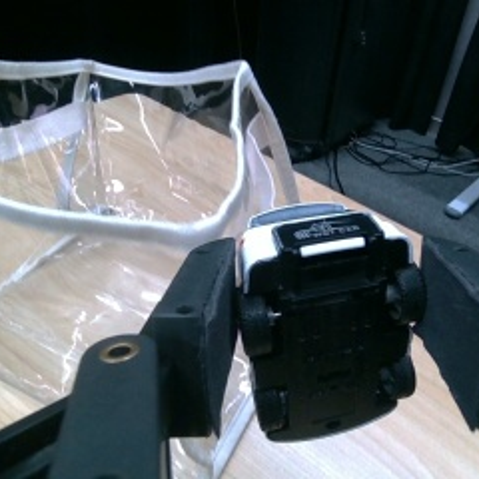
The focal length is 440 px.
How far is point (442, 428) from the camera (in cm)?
32.4
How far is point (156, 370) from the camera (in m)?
0.062
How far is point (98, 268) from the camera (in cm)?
40.6
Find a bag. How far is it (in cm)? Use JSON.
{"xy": [88, 164], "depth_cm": 41.7}
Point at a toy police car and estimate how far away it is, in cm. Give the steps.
Position in the image: (332, 298)
Endpoints: (240, 322), (412, 322)
Apparent size = 412 - 240 = 172 px
True size: about 3.7 cm
Distance from the camera = focal length * true size / apparent size = 440 * 3.7 / 172 = 9.5 cm
